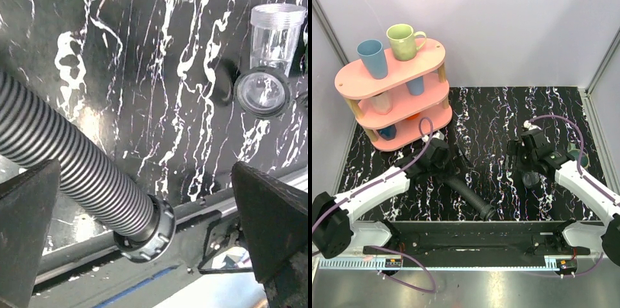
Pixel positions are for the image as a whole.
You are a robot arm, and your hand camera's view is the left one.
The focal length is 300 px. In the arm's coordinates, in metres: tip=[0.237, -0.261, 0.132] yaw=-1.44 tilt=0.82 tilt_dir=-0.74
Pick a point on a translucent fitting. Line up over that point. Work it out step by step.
Translucent fitting: at (275, 37)
Spot straight below the gripper: (63, 115)
Offset right in the image ~ 0.247 m
Offset up in the image ~ 0.046 m
Image right, in the arm's axes = (cos(yaw), sin(yaw)) = (cos(-1.44), sin(-1.44)) = (0.130, -0.991)
Image up, in the arm's axes = (-sin(yaw), cos(yaw)) = (0.991, 0.130)
Move = offset right * image right + offset up * image up = 0.247 * (0.130, -0.991) + 0.046 * (0.991, 0.130) = (0.078, -0.239) m
Goal = tip + move = (0.237, -0.261) + (0.078, -0.239) = (0.315, -0.500) m
Distance to move = sqrt(0.078**2 + (-0.239)**2) = 0.251 m
Lined up to begin with (within 0.02 m)? 0.251 >= 0.02, so no
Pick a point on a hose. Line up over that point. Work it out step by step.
Hose: at (18, 125)
Spot straight below the gripper: (63, 115)
Offset right in the image ~ -0.034 m
Offset up in the image ~ 0.002 m
Image right, in the arm's axes = (cos(yaw), sin(yaw)) = (cos(-1.44), sin(-1.44)) = (0.130, -0.991)
Image up, in the arm's axes = (-sin(yaw), cos(yaw)) = (0.991, 0.130)
Move = offset right * image right + offset up * image up = -0.034 * (0.130, -0.991) + 0.002 * (0.991, 0.130) = (-0.002, 0.034) m
Goal = tip + move = (0.237, -0.261) + (-0.002, 0.034) = (0.235, -0.227) m
Distance to move = sqrt((-0.002)**2 + 0.034**2) = 0.034 m
Lined up to begin with (within 0.02 m)? 0.034 >= 0.02, so no
